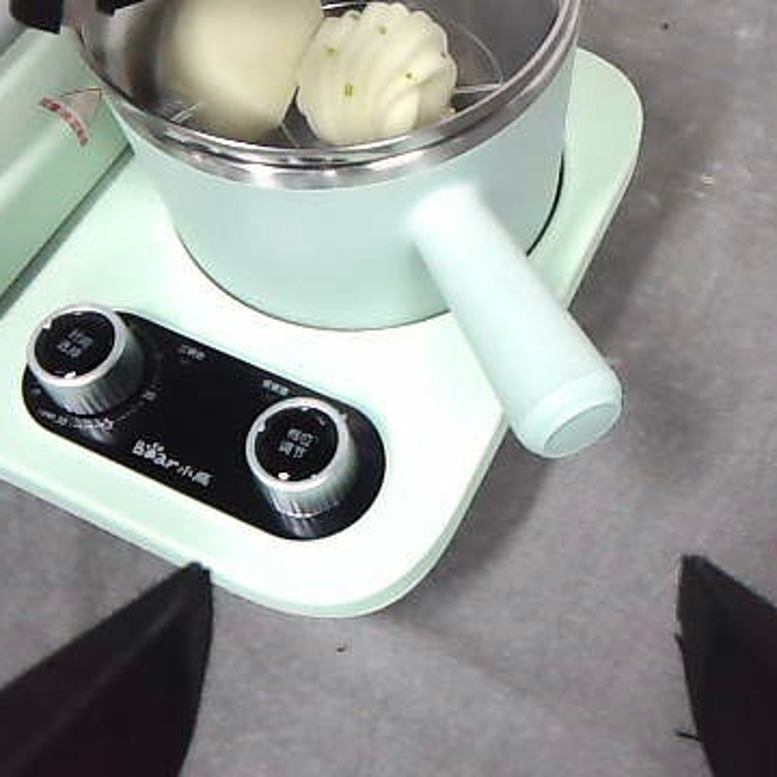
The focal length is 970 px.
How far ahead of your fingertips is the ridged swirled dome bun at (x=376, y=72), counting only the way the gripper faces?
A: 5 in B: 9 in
B: 9 in

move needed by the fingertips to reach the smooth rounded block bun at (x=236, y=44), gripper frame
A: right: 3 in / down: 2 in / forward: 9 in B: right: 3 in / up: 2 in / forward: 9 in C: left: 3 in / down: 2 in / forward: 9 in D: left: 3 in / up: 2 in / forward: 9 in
D: left: 3 in / up: 2 in / forward: 9 in

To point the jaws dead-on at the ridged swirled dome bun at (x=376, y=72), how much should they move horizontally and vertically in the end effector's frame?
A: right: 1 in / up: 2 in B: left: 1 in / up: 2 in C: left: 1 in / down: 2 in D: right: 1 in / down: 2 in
B: left: 1 in / up: 2 in

